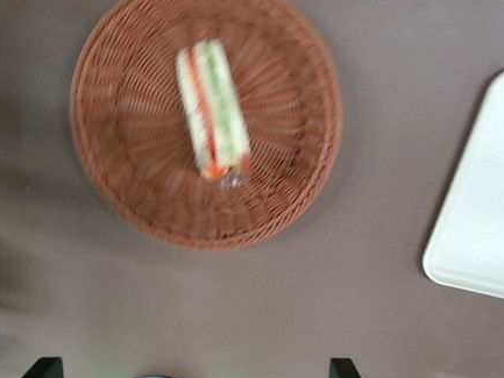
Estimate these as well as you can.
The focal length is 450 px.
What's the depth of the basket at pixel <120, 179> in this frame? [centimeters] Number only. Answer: 53.7
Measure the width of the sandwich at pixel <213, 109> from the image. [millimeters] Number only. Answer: 53
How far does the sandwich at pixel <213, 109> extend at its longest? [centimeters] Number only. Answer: 16.6
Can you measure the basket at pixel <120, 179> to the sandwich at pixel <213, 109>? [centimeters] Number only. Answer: 16.5
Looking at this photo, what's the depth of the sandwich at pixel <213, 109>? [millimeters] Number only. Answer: 435
